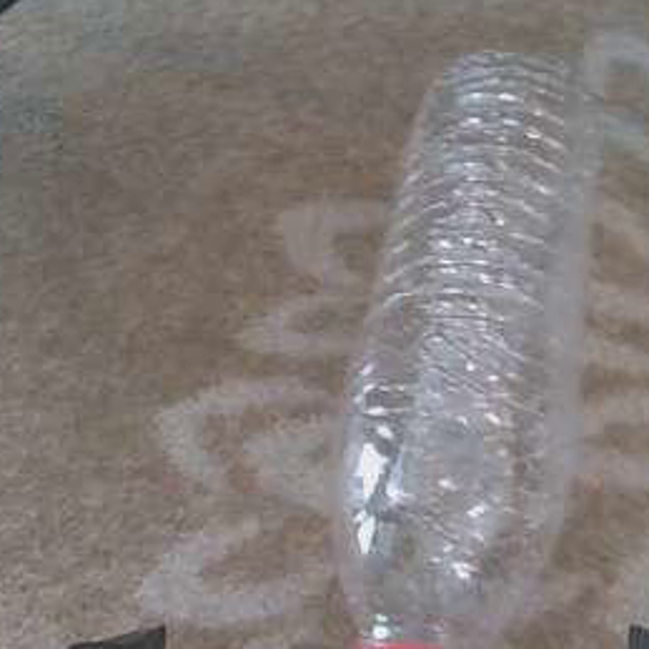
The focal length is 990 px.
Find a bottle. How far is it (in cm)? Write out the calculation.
Pixel: (459, 432)
Edge pixels: (349, 384), (576, 404)
Size in the image = sqrt((576 - 349)^2 + (404 - 384)^2) = 228 px
True size ≈ 5.9 cm
Depth = focal length * true size / size in the image = 990 * 5.9 / 228 = 25.6 cm
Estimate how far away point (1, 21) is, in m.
0.493
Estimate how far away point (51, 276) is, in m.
0.369
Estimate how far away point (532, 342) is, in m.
0.254
